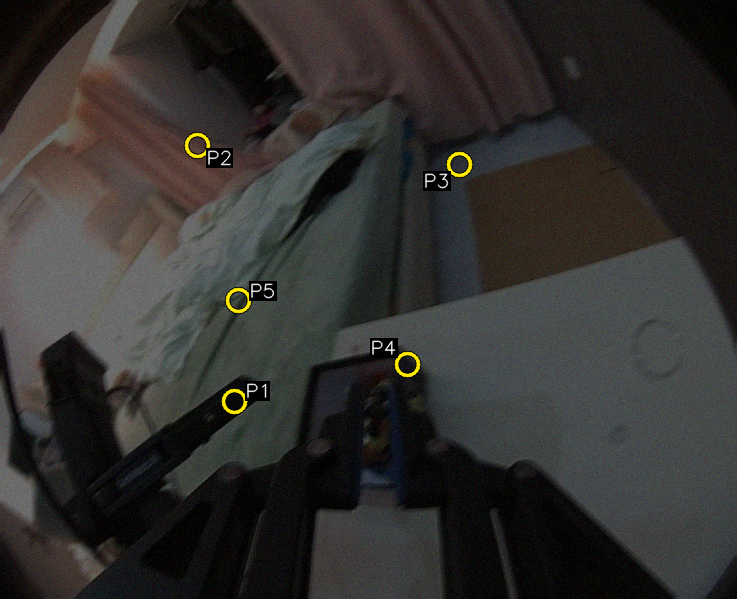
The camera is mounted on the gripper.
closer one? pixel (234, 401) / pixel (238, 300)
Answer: Pixel (234, 401).
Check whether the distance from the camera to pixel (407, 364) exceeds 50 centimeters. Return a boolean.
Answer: False
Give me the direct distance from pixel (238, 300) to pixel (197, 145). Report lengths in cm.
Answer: About 155.4 centimeters.
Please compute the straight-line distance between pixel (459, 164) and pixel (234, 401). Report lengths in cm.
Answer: About 148.4 centimeters.
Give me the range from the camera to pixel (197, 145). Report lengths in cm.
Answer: About 147.9 centimeters.
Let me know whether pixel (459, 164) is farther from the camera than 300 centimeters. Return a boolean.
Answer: False
